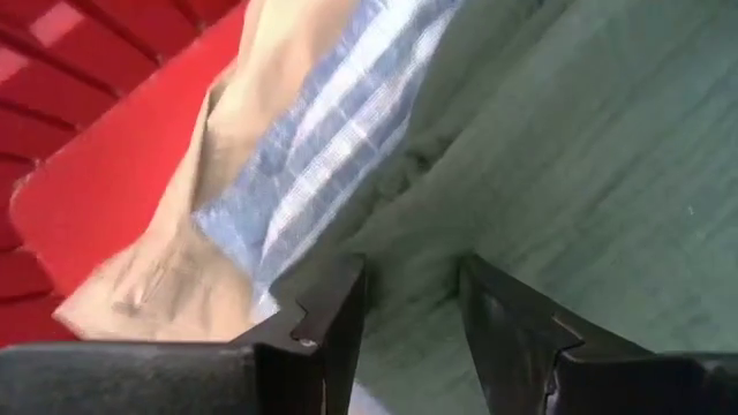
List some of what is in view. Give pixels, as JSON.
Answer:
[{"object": "blue-white striped shirt", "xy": [336, 128]}, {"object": "tan garment", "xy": [163, 283]}]

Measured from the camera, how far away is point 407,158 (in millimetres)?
112

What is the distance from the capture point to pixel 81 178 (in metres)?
0.229

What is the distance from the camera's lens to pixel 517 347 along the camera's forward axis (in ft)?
0.239

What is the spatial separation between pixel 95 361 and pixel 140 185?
0.733 feet

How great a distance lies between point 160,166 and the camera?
223mm

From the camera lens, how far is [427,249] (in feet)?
0.359

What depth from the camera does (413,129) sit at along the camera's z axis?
0.366 ft

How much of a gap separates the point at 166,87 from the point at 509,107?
0.209 metres

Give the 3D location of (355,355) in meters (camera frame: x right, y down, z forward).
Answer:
(-0.004, 0.035, 0.090)

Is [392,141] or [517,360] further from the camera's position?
[392,141]

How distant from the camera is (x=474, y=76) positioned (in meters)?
0.111

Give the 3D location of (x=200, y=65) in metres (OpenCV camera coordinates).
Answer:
(-0.104, -0.088, 0.224)

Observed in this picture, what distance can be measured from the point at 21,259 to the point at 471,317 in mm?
269

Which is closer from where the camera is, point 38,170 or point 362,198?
point 362,198

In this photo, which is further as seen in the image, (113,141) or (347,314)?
(113,141)

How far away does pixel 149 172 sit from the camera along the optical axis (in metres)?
0.225

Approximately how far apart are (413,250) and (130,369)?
8.2 centimetres
